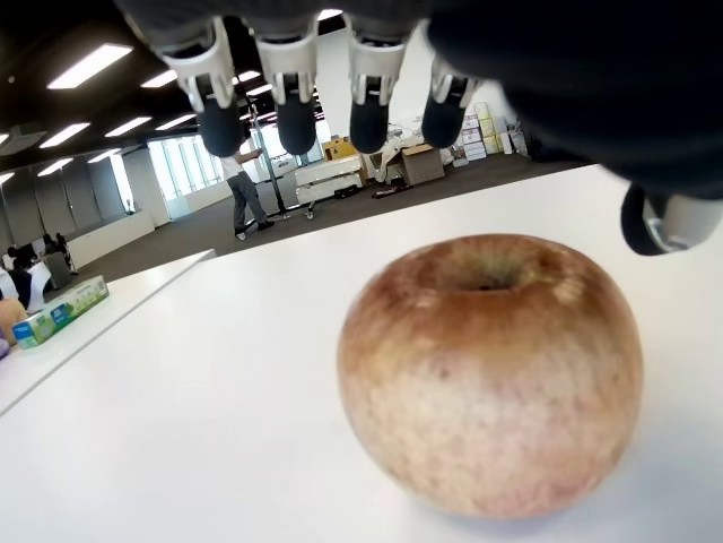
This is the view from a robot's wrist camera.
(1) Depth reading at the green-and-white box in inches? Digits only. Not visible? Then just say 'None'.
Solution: 21
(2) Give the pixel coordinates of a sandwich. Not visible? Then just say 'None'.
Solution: None
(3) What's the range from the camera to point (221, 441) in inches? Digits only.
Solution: 8
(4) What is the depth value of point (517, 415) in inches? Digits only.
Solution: 3
